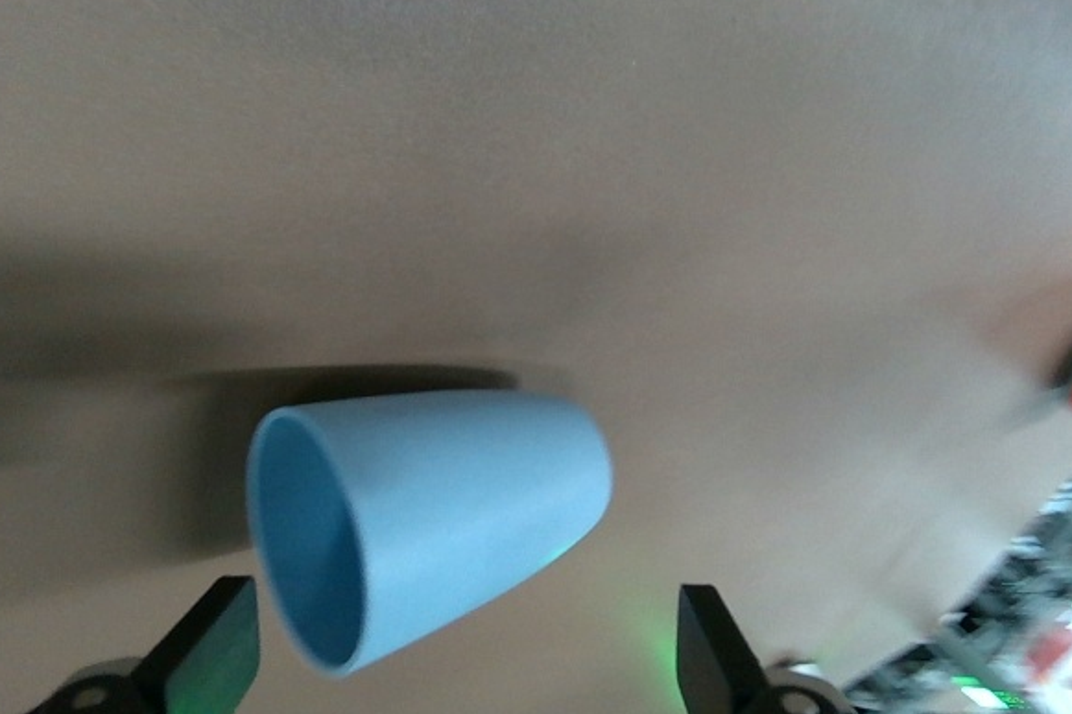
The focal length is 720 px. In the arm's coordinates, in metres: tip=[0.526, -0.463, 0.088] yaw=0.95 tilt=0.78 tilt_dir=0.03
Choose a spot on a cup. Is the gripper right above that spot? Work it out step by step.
Cup: at (403, 510)
Going straight down, the gripper lands at: (435, 569)
Gap right in the image ~ -0.003 m
Gap up in the image ~ 0.016 m
Image right, in the arm's axes = (cos(yaw), sin(yaw)) = (cos(0.95), sin(0.95)) = (0.582, 0.813)
Image up, in the arm's axes = (-sin(yaw), cos(yaw)) = (-0.813, 0.582)
Move = gap right * image right + gap up * image up = -0.003 * (0.582, 0.813) + 0.016 * (-0.813, 0.582) = (-0.015, 0.007) m
Goal = tip + move = (0.526, -0.463) + (-0.015, 0.007) = (0.511, -0.456) m
Length of the move = sqrt((-0.015)**2 + 0.007**2) = 0.017 m
Lined up (within 0.02 m)? 0.017 < 0.02, so yes
